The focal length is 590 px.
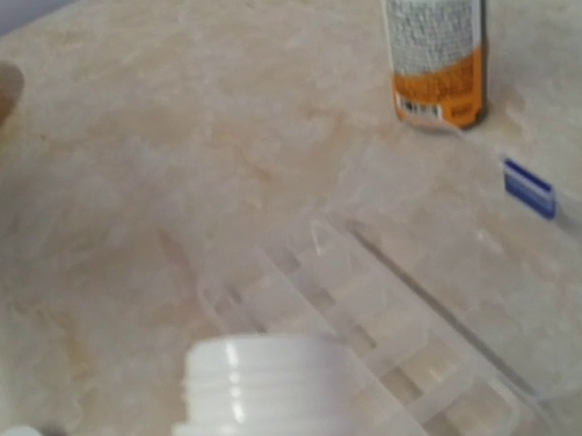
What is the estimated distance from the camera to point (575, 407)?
19.2cm

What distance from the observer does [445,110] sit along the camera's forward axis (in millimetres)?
297

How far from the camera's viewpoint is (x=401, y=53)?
285 millimetres

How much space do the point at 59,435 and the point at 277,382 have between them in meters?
0.19

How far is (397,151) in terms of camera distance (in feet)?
1.01

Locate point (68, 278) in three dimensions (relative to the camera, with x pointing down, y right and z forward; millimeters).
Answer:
(31, -113, 290)

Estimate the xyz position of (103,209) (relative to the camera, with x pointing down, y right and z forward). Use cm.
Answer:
(-0.5, -10.6, 32.5)

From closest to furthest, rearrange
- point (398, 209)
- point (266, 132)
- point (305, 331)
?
1. point (305, 331)
2. point (398, 209)
3. point (266, 132)

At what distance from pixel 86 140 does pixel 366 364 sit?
0.25m

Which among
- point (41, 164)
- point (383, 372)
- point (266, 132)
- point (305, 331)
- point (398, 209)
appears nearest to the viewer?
point (383, 372)

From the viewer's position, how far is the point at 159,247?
11.53 inches

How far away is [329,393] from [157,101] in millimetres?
349

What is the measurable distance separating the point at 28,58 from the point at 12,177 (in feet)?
0.64

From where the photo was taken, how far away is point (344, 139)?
1.063ft

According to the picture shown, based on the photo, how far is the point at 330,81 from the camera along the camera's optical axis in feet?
1.21

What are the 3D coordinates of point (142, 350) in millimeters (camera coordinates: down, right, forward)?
(58, -65, 249)

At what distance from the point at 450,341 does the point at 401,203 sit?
0.08 metres

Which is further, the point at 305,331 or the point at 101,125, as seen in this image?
the point at 101,125

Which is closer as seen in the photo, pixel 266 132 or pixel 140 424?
pixel 140 424

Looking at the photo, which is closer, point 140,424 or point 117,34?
point 140,424

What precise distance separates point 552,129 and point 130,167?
24.0 centimetres

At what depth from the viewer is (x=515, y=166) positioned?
0.751 feet

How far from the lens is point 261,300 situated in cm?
25.6
